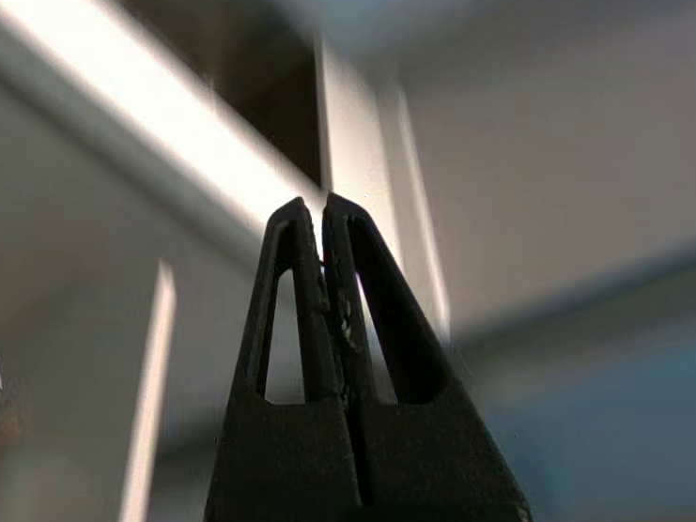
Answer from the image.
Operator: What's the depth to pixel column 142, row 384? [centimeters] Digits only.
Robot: 44.4
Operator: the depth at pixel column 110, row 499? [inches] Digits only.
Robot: 15.6
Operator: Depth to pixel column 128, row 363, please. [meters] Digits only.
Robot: 0.464
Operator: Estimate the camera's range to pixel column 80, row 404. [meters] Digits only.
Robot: 0.467
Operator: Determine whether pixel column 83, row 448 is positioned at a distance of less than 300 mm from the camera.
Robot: Nope
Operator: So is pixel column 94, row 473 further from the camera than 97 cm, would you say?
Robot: Nope
